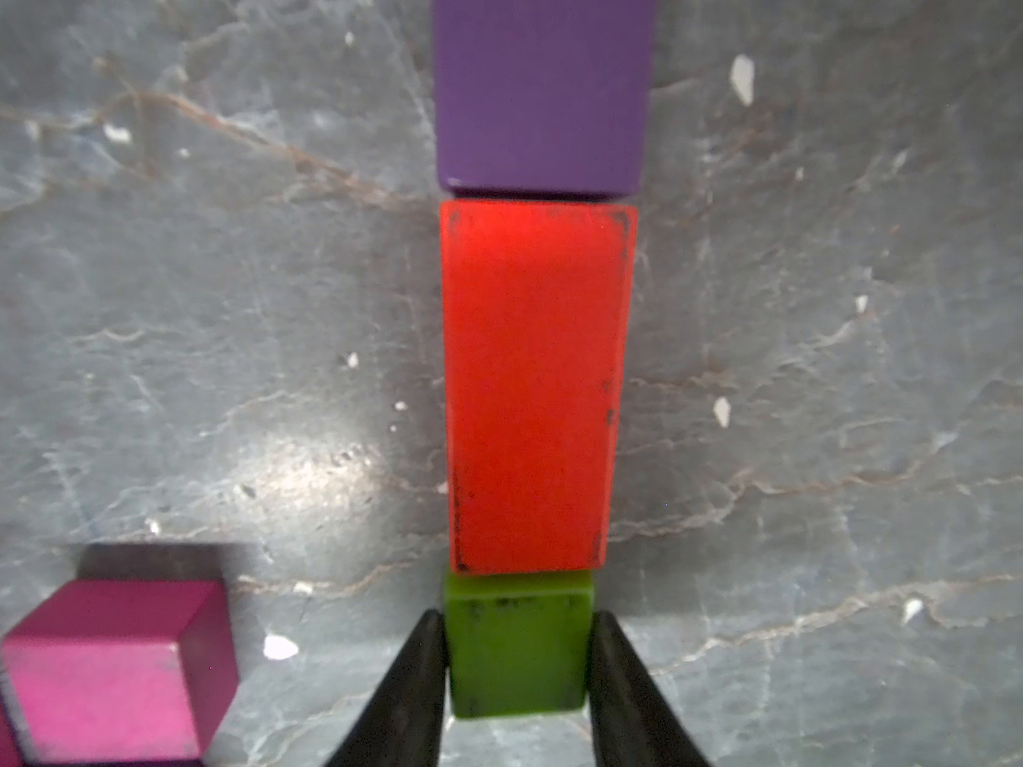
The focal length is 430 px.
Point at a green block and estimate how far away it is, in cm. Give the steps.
Pixel: (518, 621)
Edge pixels: (448, 645), (587, 643)
Apparent span = √((587 - 448)² + (645 - 643)²) = 139 px
Physical span ≈ 2.7 cm
Distance = focal length · physical span / apparent span = 430 · 2.7 / 139 = 8.4 cm
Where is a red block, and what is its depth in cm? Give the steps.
Pixel: (539, 262)
Edge pixels: (538, 202), (538, 571)
Apparent span = 571 - 202 = 369 px
Physical span ≈ 5.9 cm
Distance = focal length · physical span / apparent span = 430 · 5.9 / 369 = 6.9 cm
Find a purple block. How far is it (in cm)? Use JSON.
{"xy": [543, 68], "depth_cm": 5.7}
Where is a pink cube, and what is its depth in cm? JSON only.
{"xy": [117, 656], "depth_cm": 7.9}
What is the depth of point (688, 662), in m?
0.11
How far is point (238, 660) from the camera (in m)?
0.10
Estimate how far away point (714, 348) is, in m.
0.09
